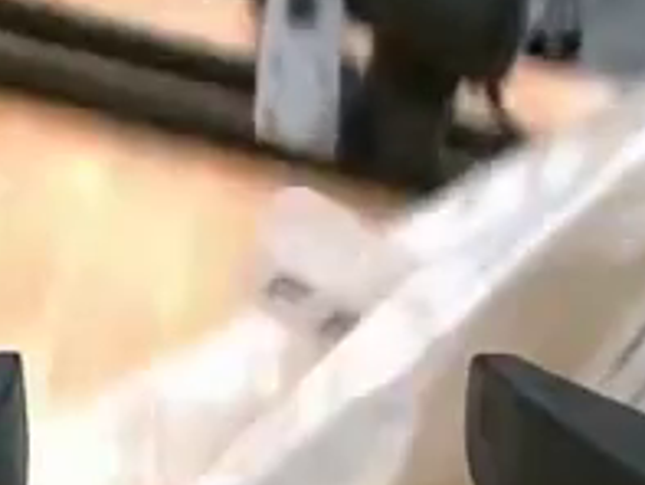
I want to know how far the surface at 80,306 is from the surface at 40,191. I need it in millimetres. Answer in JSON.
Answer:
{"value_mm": 80}
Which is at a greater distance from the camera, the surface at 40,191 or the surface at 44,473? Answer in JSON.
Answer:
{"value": "surface at 40,191"}
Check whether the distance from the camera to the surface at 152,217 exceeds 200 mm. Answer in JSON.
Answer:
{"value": true}
